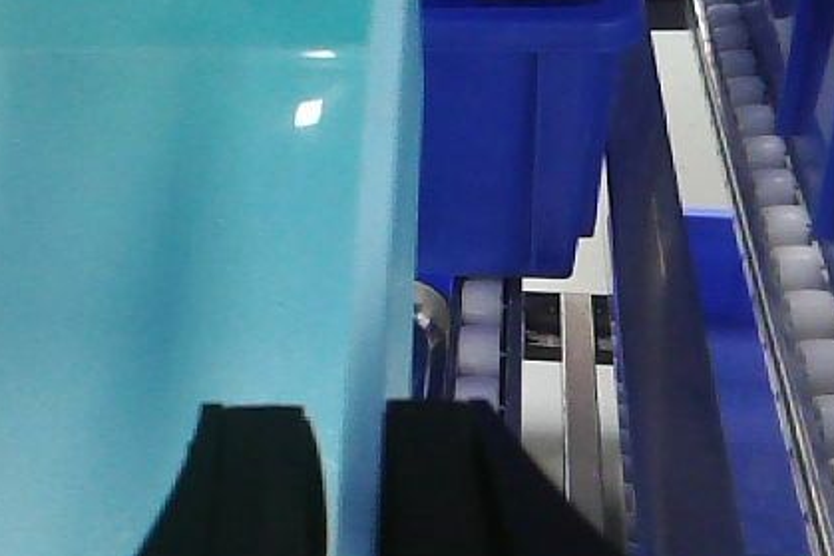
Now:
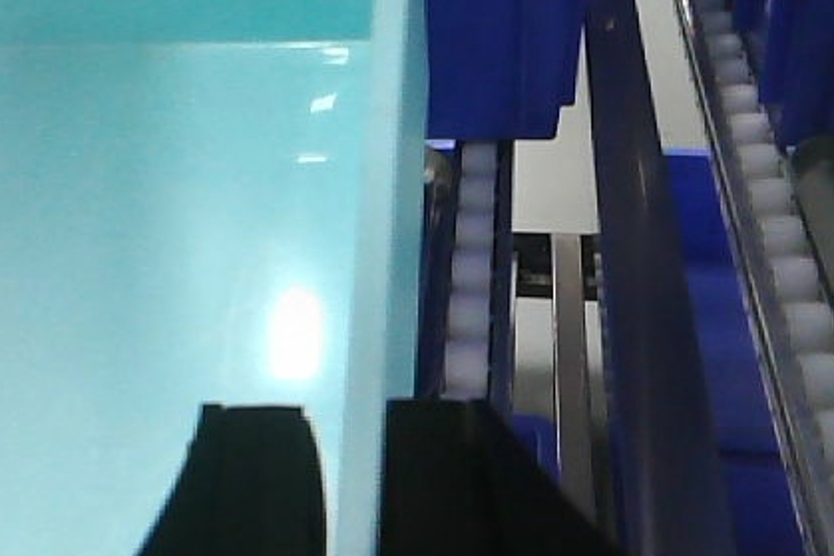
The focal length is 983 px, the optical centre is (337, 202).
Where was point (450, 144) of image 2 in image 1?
[449, 283]
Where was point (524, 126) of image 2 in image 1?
[535, 262]
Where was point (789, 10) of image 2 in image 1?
out of view
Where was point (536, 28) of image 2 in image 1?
[549, 163]
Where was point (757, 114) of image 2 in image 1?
[808, 248]
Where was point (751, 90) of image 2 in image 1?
[799, 214]
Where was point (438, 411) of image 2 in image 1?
on the gripper
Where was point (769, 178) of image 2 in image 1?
[826, 338]
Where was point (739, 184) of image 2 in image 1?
[790, 342]
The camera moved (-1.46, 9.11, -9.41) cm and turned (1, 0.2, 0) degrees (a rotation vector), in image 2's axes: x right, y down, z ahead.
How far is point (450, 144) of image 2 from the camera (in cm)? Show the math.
Match in image 1: (449, 283)
Lens distortion: small
Without the rotation = (449, 283) rotated by (-1, -0.2, 0) degrees = (446, 300)
Disparity in y = 300 − 144 = 156 px
Pixels from centre = 300 − 202 = 98 px
Depth = (focal length × move down − pixels from centre × move ahead) ÷ disparity = (983 × 9.11 − 98 × (-9.41)) ÷ 156 = (8955.13 − (-922.18)) ÷ 156 = 9877.31 ÷ 156 = 63.3 cm
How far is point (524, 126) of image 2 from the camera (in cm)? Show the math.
Match in image 1: (535, 262)
Lens distortion: small
Without the rotation = (535, 262) rotated by (-1, -0.2, 0) degrees = (532, 279)
Disparity in y = 279 − 126 = 153 px
Pixels from centre = 279 − 202 = 77 px
Depth = (focal length × move down − pixels from centre × move ahead) ÷ disparity = (983 × 9.11 − 77 × (-9.41)) ÷ 153 = (8955.13 − (-724.57)) ÷ 153 = 9679.7 ÷ 153 = 63.3 cm
